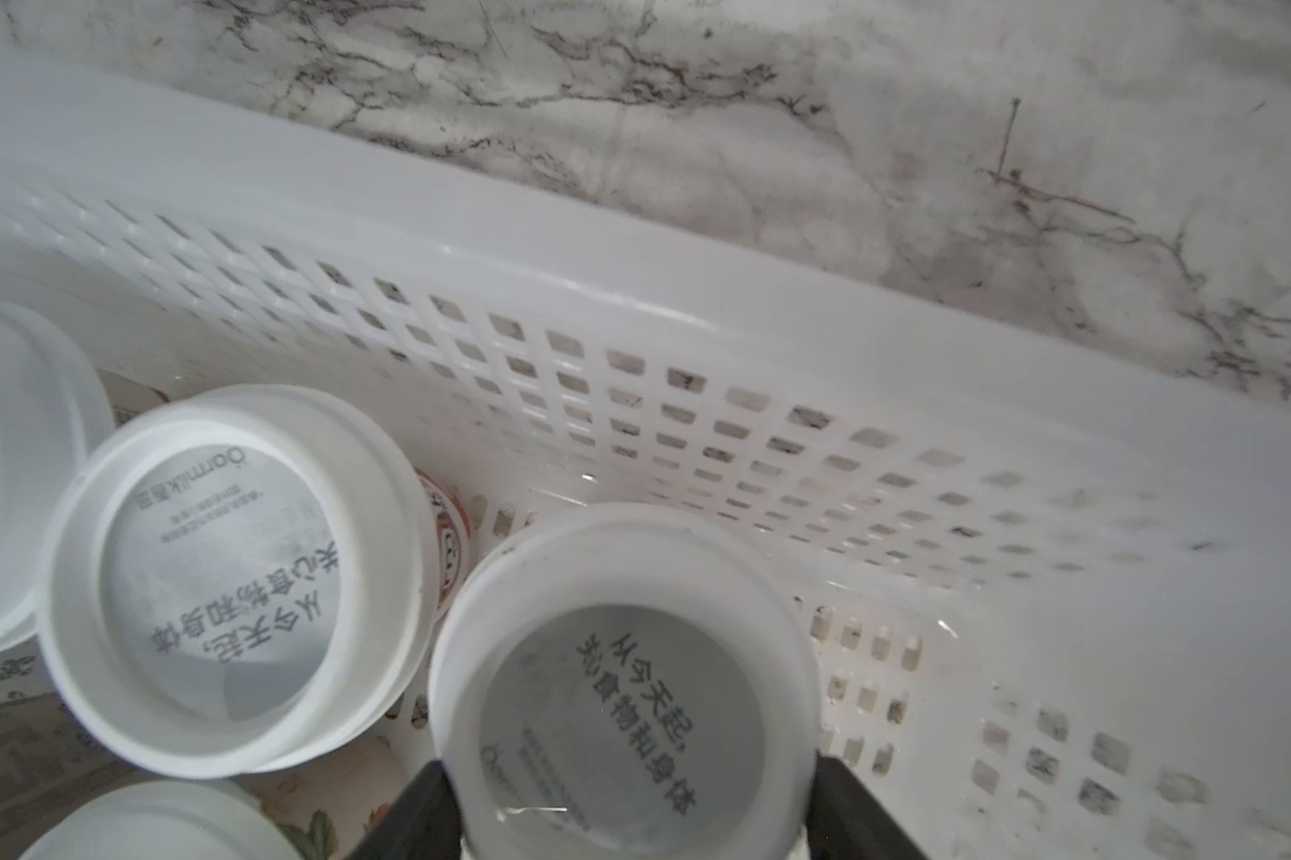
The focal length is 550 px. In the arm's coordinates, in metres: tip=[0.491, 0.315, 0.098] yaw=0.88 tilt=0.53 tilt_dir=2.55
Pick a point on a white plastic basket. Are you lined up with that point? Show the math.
White plastic basket: at (1083, 554)
Going straight down, the gripper lands at: (622, 796)
Offset right in the picture ≈ 0.088 m
Offset up in the picture ≈ 0.039 m
Picture right, in the arm's axes = (cos(yaw), sin(yaw)) = (cos(0.88), sin(0.88)) = (0.637, 0.771)
Picture up, in the arm's axes = (-sin(yaw), cos(yaw)) = (-0.771, 0.637)
Move = offset right × picture right + offset up × picture up = 0.088 × (0.637, 0.771) + 0.039 × (-0.771, 0.637) = (0.026, 0.093) m
Target = tip + move = (0.491, 0.315) + (0.026, 0.093) = (0.517, 0.408) m
Length of the move = √(0.026² + 0.093²) = 0.097 m
Lined up (within 0.02 m)? 0.097 ≥ 0.02, so no
